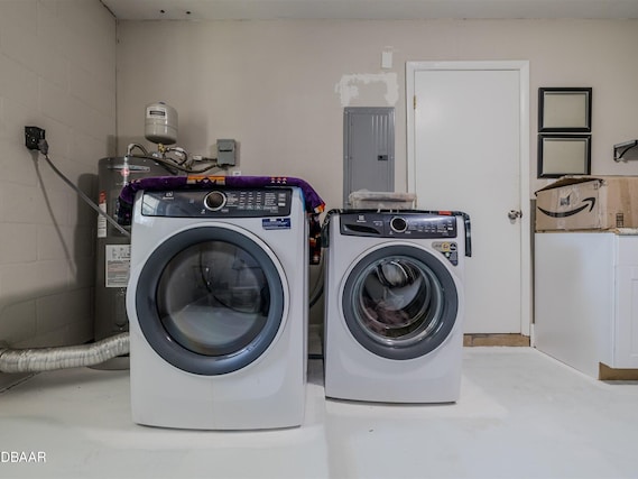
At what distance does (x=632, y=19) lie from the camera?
2283 millimetres

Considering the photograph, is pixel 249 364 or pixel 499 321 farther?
pixel 499 321

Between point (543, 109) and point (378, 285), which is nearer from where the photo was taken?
point (378, 285)

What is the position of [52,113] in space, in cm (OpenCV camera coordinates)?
(-146, -69, 164)

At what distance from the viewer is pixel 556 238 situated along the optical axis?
6.51 feet

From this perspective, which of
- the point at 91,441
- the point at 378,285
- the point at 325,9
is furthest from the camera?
the point at 325,9

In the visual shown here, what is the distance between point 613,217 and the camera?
163 centimetres

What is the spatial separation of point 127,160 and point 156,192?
0.78m

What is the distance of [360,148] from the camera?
226 centimetres

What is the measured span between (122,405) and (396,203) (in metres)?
1.60

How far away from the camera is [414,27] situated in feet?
7.42

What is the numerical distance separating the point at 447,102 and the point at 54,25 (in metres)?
2.48

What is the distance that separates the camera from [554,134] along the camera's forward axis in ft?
7.37

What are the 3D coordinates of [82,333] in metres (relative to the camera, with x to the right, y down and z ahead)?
(-1.50, 0.59, 1.90)

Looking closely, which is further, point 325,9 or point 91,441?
point 325,9

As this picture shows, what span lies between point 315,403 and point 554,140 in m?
2.42

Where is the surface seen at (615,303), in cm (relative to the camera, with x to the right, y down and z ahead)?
(152, 33, 159)

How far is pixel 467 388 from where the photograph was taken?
155 cm

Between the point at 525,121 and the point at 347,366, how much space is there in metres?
2.16

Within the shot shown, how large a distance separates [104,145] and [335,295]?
6.43ft

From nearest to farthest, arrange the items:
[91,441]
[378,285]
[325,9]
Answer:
[91,441] → [378,285] → [325,9]

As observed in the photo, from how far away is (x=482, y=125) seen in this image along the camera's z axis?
2.24 meters

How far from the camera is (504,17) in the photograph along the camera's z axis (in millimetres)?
2257
